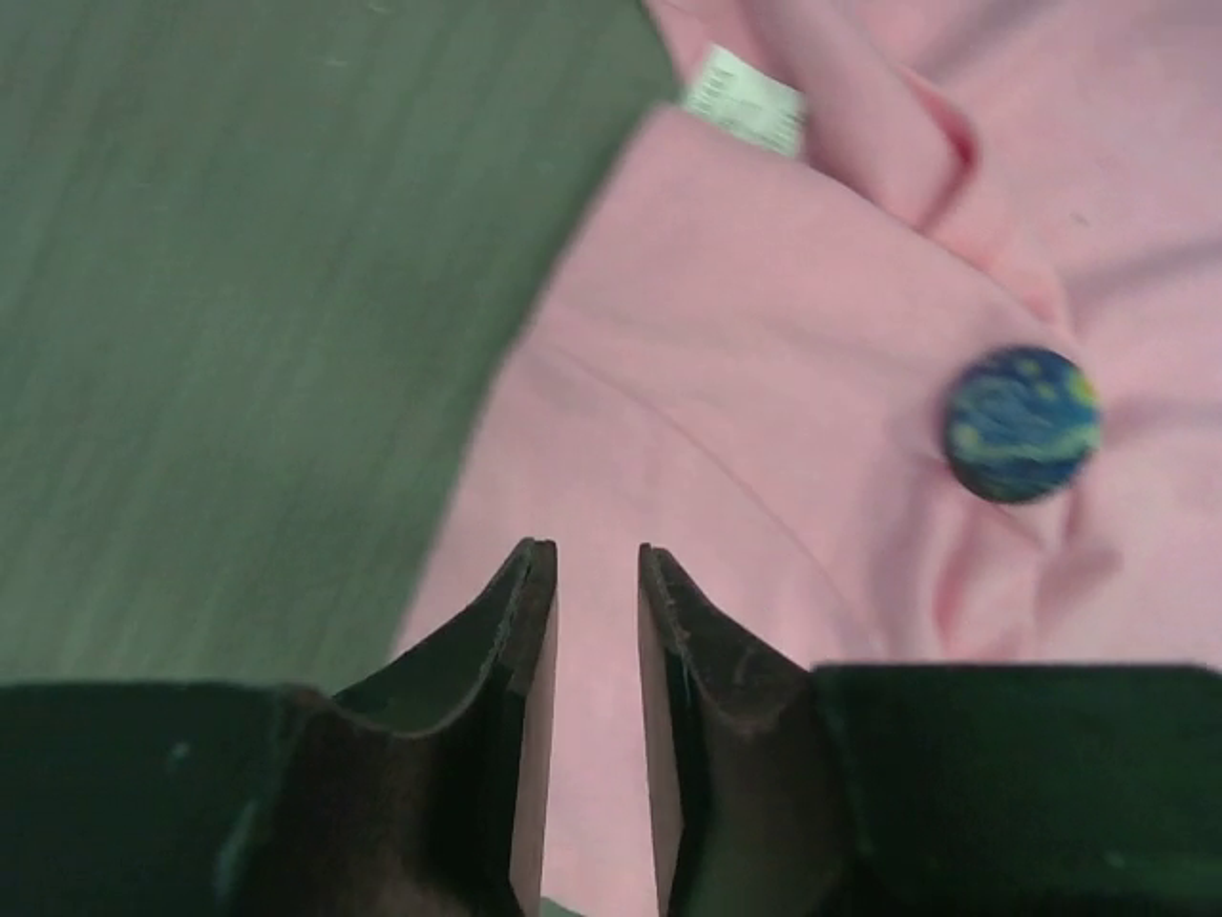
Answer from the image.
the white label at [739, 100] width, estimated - 1.9 centimetres
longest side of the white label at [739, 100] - 3.5 centimetres
